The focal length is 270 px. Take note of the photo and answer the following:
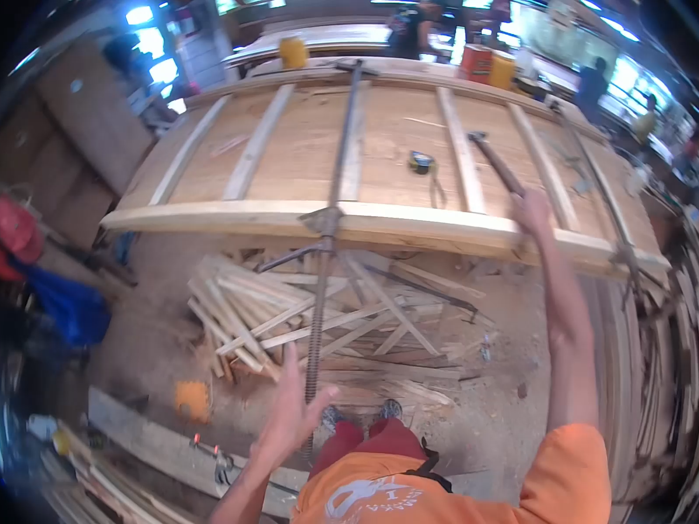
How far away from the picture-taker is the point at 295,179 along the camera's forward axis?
648 mm

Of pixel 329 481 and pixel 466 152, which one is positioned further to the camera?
pixel 466 152

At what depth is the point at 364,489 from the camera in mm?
303

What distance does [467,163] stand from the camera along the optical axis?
60.6 cm

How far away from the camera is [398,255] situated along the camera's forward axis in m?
1.712

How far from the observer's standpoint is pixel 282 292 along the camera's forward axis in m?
1.481

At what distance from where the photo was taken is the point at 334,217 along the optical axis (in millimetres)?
523

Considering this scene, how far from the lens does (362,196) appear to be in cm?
61.6

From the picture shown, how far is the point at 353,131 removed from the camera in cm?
65.7

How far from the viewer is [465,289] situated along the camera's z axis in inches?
59.11

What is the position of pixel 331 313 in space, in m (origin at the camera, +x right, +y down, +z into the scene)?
(-0.102, 0.295, 1.514)

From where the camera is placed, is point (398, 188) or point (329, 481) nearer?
point (329, 481)

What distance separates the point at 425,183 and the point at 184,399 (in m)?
1.903

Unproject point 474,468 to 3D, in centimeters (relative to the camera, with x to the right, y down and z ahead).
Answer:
(73.0, 121.6, 110.8)

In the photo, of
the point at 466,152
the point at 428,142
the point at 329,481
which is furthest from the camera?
the point at 428,142

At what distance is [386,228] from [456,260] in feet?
4.484

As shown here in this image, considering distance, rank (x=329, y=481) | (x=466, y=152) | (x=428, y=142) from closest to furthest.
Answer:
(x=329, y=481)
(x=466, y=152)
(x=428, y=142)

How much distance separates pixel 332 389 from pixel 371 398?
1143 millimetres

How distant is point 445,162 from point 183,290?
74.44 inches

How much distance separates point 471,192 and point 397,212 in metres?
0.196

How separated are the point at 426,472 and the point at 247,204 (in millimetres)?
686

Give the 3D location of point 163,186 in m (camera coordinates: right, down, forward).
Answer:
(-0.579, -0.242, 0.665)
